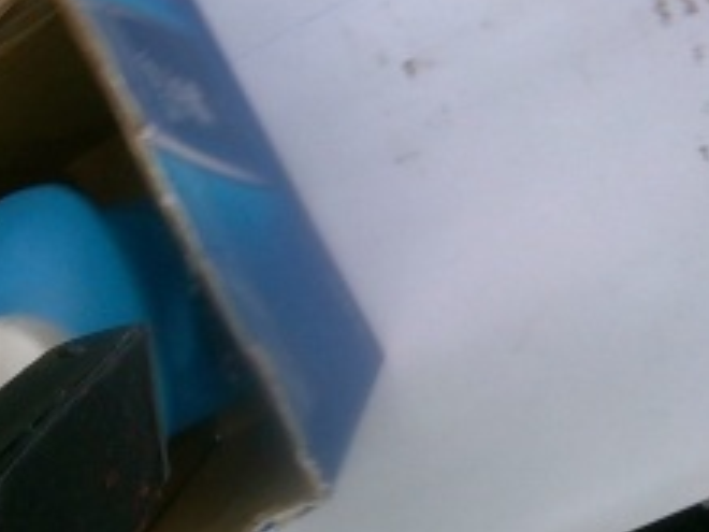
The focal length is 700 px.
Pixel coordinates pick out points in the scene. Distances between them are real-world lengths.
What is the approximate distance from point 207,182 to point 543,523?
0.831 ft

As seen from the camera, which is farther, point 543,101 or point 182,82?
point 543,101

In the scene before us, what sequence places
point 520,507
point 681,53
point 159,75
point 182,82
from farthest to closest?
1. point 520,507
2. point 681,53
3. point 182,82
4. point 159,75

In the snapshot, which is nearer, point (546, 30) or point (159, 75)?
point (159, 75)

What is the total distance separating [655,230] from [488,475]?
0.484 feet

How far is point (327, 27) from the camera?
325mm

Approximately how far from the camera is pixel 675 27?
31.6 centimetres

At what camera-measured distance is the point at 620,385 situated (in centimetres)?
33.9

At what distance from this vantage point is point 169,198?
17.8 centimetres

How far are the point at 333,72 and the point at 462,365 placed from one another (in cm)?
15.2

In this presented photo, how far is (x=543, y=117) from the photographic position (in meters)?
0.33

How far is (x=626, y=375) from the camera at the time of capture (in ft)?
1.11

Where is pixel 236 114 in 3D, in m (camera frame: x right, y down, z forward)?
(-0.048, -0.063, 0.300)

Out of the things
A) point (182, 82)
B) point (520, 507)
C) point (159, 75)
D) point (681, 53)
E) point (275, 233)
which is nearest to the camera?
point (159, 75)

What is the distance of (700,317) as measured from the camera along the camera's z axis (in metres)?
0.33

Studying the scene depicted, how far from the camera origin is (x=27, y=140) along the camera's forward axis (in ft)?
0.93

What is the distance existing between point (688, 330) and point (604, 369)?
0.148ft

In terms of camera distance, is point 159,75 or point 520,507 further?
point 520,507

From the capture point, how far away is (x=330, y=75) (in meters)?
0.33

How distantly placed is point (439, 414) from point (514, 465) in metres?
0.05

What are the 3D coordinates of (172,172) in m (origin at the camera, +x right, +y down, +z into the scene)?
(-0.046, -0.024, 0.185)

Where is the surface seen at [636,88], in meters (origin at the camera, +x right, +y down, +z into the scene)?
(0.131, -0.082, 0.320)

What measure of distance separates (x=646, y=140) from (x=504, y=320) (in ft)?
0.35
